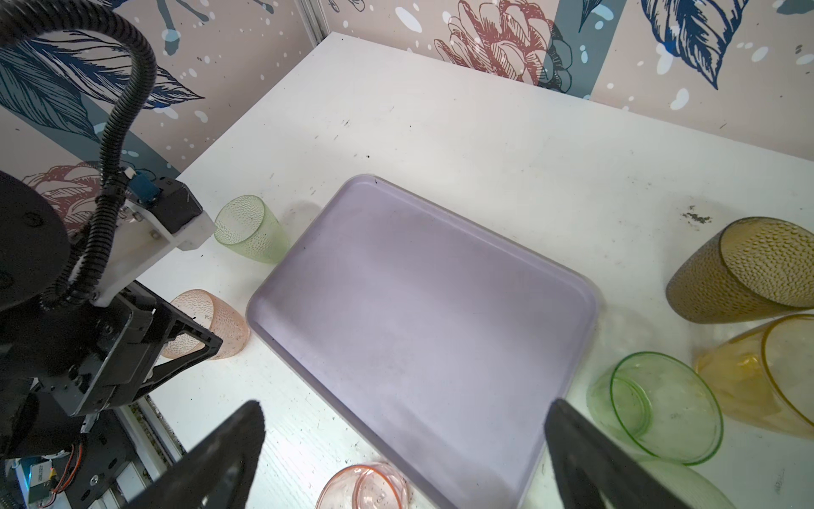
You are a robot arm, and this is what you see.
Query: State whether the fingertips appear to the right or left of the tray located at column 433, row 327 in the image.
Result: left
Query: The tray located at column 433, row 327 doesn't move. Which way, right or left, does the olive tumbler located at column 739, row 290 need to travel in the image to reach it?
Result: left
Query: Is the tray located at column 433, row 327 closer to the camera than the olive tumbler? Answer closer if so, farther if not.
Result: farther
